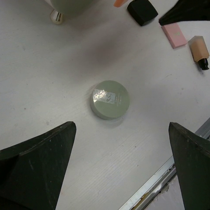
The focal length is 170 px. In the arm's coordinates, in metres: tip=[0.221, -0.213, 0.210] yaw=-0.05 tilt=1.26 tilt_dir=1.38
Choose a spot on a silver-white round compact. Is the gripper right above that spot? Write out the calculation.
Silver-white round compact: pixel (109, 99)
Going straight down, the gripper lands at: (83, 147)
Error right in the image ≈ 0.038 m
Error up in the image ≈ 0.090 m
Image right, in the arm's axes = (cos(yaw), sin(yaw)) = (cos(-0.05), sin(-0.05)) = (0.999, -0.050)
Image up, in the arm's axes = (-sin(yaw), cos(yaw)) = (0.050, 0.999)
Move = error right * image right + error up * image up = 0.038 * (0.999, -0.050) + 0.090 * (0.050, 0.999) = (0.042, 0.088) m
Target = tip + move = (0.221, -0.213) + (0.042, 0.088) = (0.263, -0.125) m
Length of the move = sqrt(0.042^2 + 0.088^2) = 0.098 m
Lined up (within 0.02 m)? 0.098 >= 0.02, so no
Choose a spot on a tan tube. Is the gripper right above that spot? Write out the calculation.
Tan tube: pixel (200, 52)
Going straight down, the gripper lands at: (83, 147)
Error right in the image ≈ 0.290 m
Error up in the image ≈ 0.269 m
Image right, in the arm's axes = (cos(yaw), sin(yaw)) = (cos(-0.05), sin(-0.05)) = (0.999, -0.050)
Image up, in the arm's axes = (-sin(yaw), cos(yaw)) = (0.050, 0.999)
Move = error right * image right + error up * image up = 0.290 * (0.999, -0.050) + 0.269 * (0.050, 0.999) = (0.303, 0.254) m
Target = tip + move = (0.221, -0.213) + (0.303, 0.254) = (0.524, 0.041) m
Length of the move = sqrt(0.303^2 + 0.254^2) = 0.395 m
Lined up (within 0.02 m)? 0.395 >= 0.02, so no
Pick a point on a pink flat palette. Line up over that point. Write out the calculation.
Pink flat palette: pixel (174, 35)
Going straight down, the gripper lands at: (83, 147)
Error right in the image ≈ 0.220 m
Error up in the image ≈ 0.315 m
Image right, in the arm's axes = (cos(yaw), sin(yaw)) = (cos(-0.05), sin(-0.05)) = (0.999, -0.050)
Image up, in the arm's axes = (-sin(yaw), cos(yaw)) = (0.050, 0.999)
Move = error right * image right + error up * image up = 0.220 * (0.999, -0.050) + 0.315 * (0.050, 0.999) = (0.236, 0.304) m
Target = tip + move = (0.221, -0.213) + (0.236, 0.304) = (0.457, 0.091) m
Length of the move = sqrt(0.236^2 + 0.304^2) = 0.385 m
Lined up before the move (within 0.02 m)? 0.385 >= 0.02, so no
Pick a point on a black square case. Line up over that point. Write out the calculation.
Black square case: pixel (142, 11)
Going straight down, the gripper lands at: (83, 147)
Error right in the image ≈ 0.113 m
Error up in the image ≈ 0.345 m
Image right, in the arm's axes = (cos(yaw), sin(yaw)) = (cos(-0.05), sin(-0.05)) = (0.999, -0.050)
Image up, in the arm's axes = (-sin(yaw), cos(yaw)) = (0.050, 0.999)
Move = error right * image right + error up * image up = 0.113 * (0.999, -0.050) + 0.345 * (0.050, 0.999) = (0.130, 0.339) m
Target = tip + move = (0.221, -0.213) + (0.130, 0.339) = (0.351, 0.126) m
Length of the move = sqrt(0.130^2 + 0.339^2) = 0.363 m
Lined up before the move (within 0.02 m)? 0.363 >= 0.02, so no
